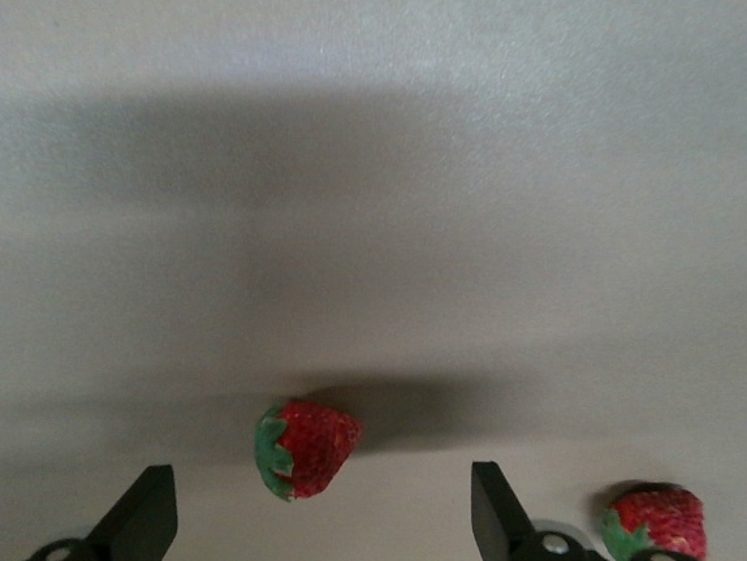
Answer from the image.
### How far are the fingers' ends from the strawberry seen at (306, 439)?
12 millimeters in a straight line.

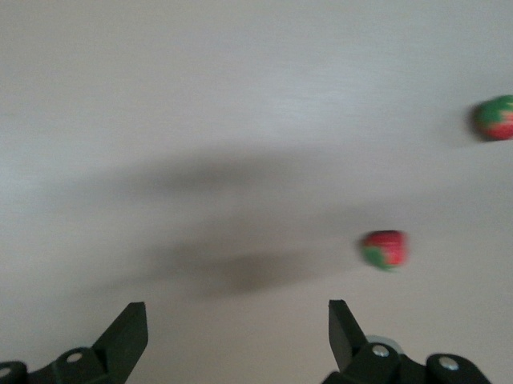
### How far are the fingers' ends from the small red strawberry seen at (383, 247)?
137 millimeters in a straight line.

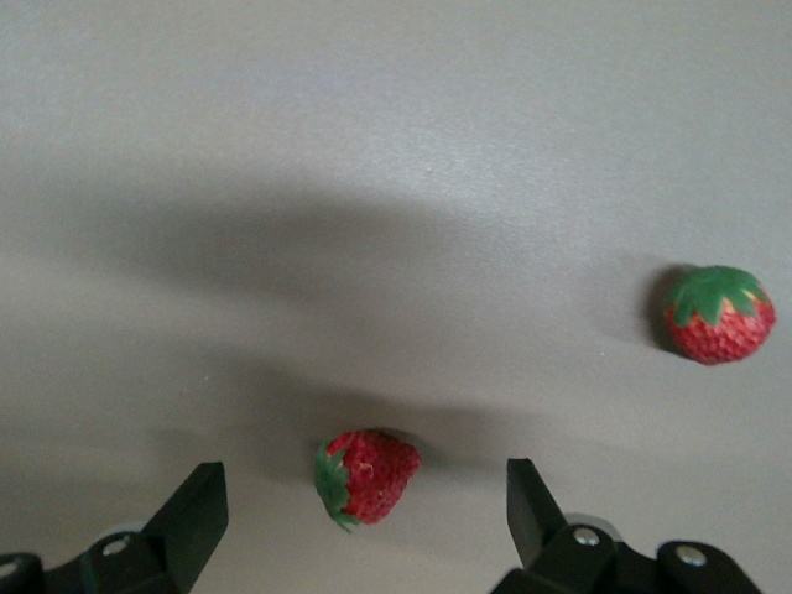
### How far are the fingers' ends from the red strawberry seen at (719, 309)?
125 millimeters in a straight line.

